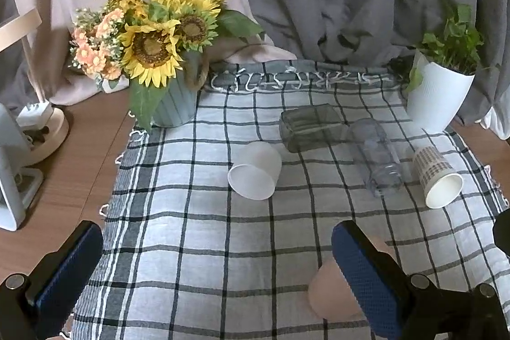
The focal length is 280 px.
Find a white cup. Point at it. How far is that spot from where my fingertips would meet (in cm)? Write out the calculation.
Where the fingertips would meet: at (216, 215), depth ≈ 13.1 cm
White cup: at (254, 174), depth ≈ 37.3 cm
Forward = object depth − fingertip depth = 37.3 − 13.1 = 24.2 cm
Right of the fingertips ≈ 5.0 cm
Down from the fingertips ≈ 0.7 cm
Distance = √(forward² + right² + down²) = √(24.2² + 5.0² + 0.7²) = 24.7 cm
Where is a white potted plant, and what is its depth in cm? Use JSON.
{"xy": [446, 65], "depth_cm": 37.2}
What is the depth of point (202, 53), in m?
0.485
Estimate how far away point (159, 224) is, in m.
0.382
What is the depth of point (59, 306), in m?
0.067
